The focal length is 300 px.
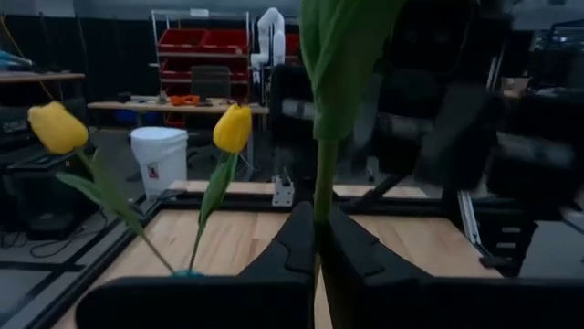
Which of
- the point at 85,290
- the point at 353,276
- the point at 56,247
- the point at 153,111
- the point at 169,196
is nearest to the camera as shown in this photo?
the point at 353,276

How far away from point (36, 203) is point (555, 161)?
2575 mm

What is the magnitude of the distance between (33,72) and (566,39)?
7.01 metres

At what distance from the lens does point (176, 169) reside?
7.912 ft

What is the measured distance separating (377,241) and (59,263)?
90.36 inches

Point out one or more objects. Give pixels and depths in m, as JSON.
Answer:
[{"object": "broad leaf", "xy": [342, 46], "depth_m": 0.072}]

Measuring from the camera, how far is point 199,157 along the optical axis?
11.384ft

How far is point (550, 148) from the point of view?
159 millimetres

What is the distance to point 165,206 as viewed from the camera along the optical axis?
737 mm

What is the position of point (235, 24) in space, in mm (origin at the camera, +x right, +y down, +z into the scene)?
(-716, -1762, 3632)

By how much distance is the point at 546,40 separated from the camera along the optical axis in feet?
15.04

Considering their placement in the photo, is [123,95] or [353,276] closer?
[353,276]

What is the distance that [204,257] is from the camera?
0.57 m

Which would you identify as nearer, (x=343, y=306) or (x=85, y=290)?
(x=343, y=306)

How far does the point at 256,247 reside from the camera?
603mm

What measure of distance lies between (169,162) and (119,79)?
6.925 ft

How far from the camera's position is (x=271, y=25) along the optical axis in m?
2.30

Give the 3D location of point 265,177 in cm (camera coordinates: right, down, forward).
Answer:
(-28.3, 10.5, 291.4)
